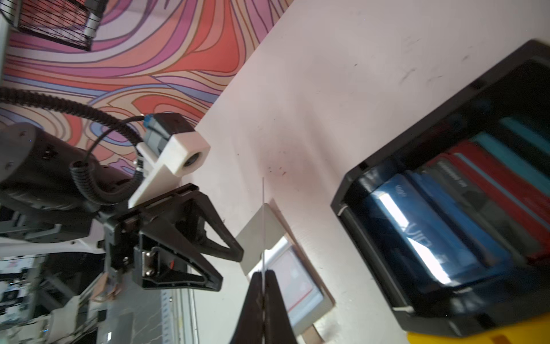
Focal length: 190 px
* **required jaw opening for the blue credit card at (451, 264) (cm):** 3.7
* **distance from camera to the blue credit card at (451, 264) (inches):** 6.4
